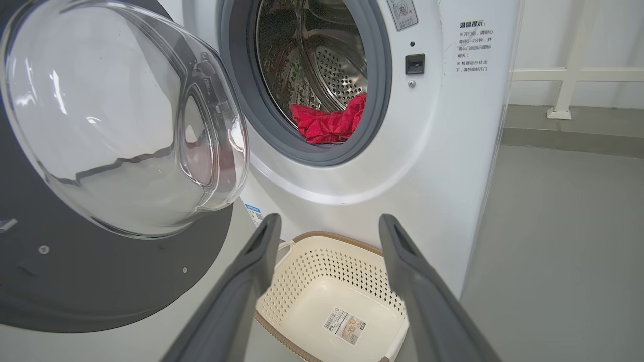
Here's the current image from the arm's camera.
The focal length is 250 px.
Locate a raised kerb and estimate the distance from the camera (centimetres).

<573, 136>, 83.3 cm

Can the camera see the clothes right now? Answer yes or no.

Yes.

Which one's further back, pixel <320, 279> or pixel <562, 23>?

pixel <562, 23>

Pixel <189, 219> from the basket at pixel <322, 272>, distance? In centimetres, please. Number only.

37.9

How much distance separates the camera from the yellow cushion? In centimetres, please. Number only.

No yellow cushion in view.

